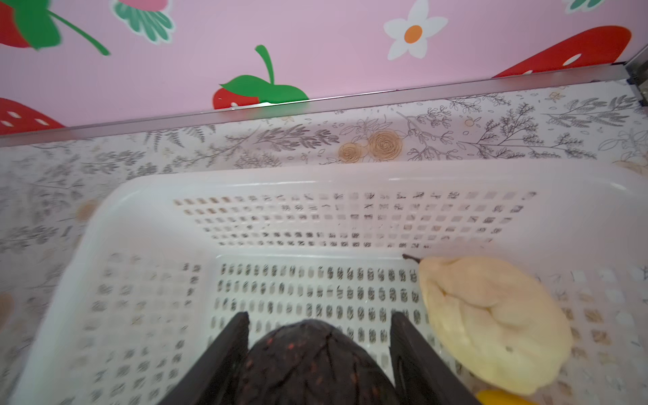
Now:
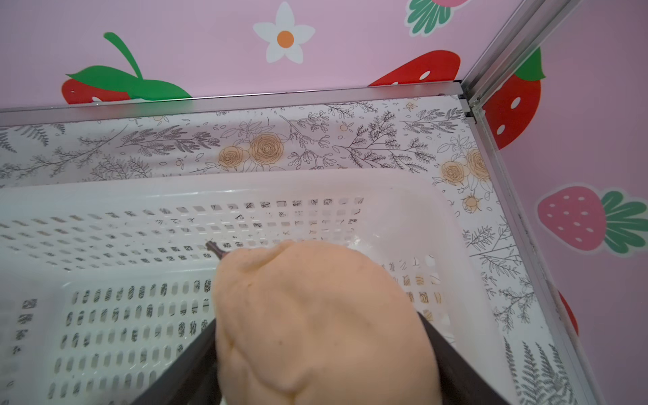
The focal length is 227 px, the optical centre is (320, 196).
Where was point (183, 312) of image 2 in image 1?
[310, 294]
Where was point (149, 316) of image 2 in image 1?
[281, 293]
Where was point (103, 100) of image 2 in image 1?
[239, 104]
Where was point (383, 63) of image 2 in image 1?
[519, 49]
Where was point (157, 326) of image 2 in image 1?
[288, 303]
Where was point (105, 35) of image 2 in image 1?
[256, 48]
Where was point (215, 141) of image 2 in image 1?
[335, 138]
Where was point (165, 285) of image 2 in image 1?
[293, 267]
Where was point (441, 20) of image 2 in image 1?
out of view
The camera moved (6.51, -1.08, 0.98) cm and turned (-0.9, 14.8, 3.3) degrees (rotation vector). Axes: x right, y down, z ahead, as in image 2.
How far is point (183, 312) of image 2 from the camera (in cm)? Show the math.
In image 1: (310, 294)
Lens distortion: small, but non-square pixels can throw off triangulation
Estimated depth: about 20.4 cm
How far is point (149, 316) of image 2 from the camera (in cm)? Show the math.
In image 1: (281, 293)
Lens distortion: small, but non-square pixels can throw off triangulation
Estimated depth: about 20.2 cm
